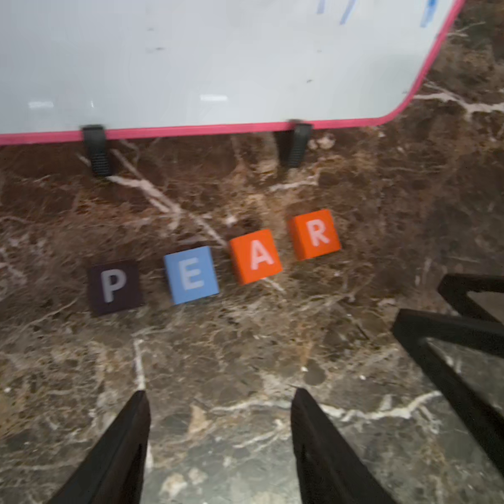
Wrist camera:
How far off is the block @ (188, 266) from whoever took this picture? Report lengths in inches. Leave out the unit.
7.2
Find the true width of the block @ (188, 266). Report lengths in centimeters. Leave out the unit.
3.0
